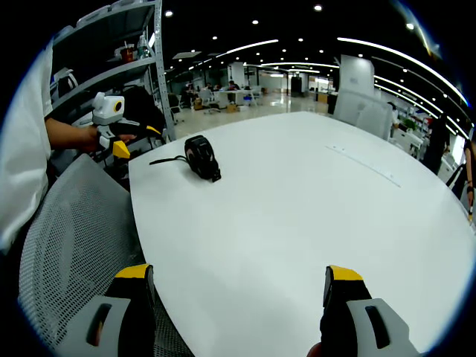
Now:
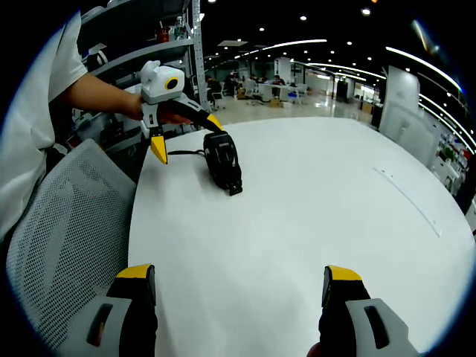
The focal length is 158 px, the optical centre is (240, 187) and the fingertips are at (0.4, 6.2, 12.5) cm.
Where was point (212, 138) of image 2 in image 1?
[193, 141]
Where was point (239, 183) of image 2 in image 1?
[218, 172]
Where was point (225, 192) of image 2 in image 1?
[208, 181]
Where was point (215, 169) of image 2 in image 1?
[199, 164]
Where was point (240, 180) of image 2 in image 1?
[218, 169]
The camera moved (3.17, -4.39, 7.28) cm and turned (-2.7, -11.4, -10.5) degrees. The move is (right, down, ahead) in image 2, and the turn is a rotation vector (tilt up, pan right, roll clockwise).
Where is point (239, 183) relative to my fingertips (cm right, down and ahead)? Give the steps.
Match in image 1: (218, 172)
Lens distortion: small
With the camera's turn undone = (218, 172) rotated by (2.7, 11.4, 10.5) degrees = (253, 164)
Parallax in y = 164 − 183 = -19 px
Pixels from centre = 164 − 187 = -23 px
Depth = (focal length × move down − pixels from centre × move ahead) ÷ parallax = (158 × (-4.39) − (-23) × 7.28) ÷ (-19) = (-693.62 − (-167.44)) ÷ (-19) = -526.18 ÷ (-19) = 27.7 cm
Right of the camera ≈ -0.3 cm
Down from the camera ≈ -0.8 cm
From the fingertips = (right, down, depth) − fingertips = (-0.3, -0.8, 27.7) − (0.4, 6.2, 12.5) = (-0.7, -7.0, 15.2) cm
Between the fingers? no
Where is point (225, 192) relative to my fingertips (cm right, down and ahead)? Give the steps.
Match in image 1: (208, 181)
Lens distortion: small
With the camera's turn undone = (208, 181) rotated by (2.7, 11.4, 10.5) degrees = (242, 171)
Parallax in y = 171 − 192 = -21 px
Pixels from centre = 171 − 187 = -16 px
Depth = (focal length × move down − pixels from centre × move ahead) ÷ parallax = (158 × (-4.39) − (-16) × 7.28) ÷ (-21) = (-693.62 − (-116.48)) ÷ (-21) = -577.14 ÷ (-21) = 27.5 cm
Right of the camera = (x − centre x) × depth ÷ focal length = (225 − 240) × 27.5 ÷ 158 = -2.6 cm
Down from the camera = (y − centre y) × depth ÷ focal length = (192 − 187) × 27.5 ÷ 158 = 0.9 cm
From the fingertips = (right, down, depth) − fingertips = (-2.6, 0.9, 27.5) − (0.4, 6.2, 12.5) = (-3.0, -5.3, 15.0) cm
Between the fingers? no
